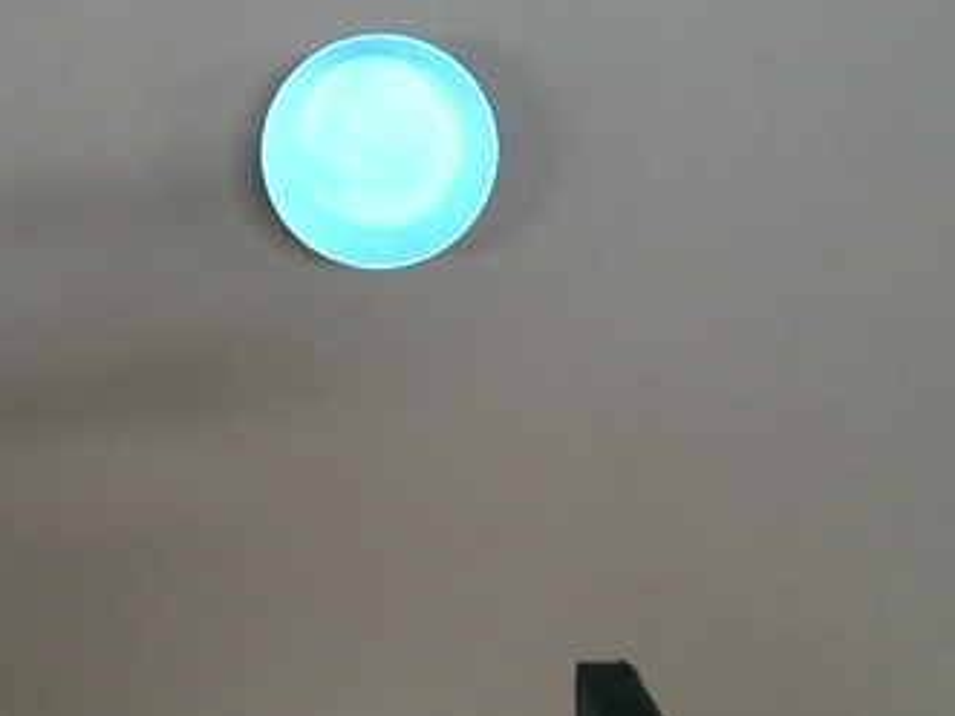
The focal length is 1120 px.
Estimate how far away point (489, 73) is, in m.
0.59
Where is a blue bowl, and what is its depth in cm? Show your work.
Pixel: (382, 142)
Edge pixels: (261, 151), (497, 151)
Apparent size = 497 - 261 = 236 px
Physical size ≈ 12.4 cm
Distance from the camera = focal length · physical size / apparent size = 1120 · 12.4 / 236 = 58.8 cm
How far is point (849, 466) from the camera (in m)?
0.64
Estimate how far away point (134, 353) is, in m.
0.64
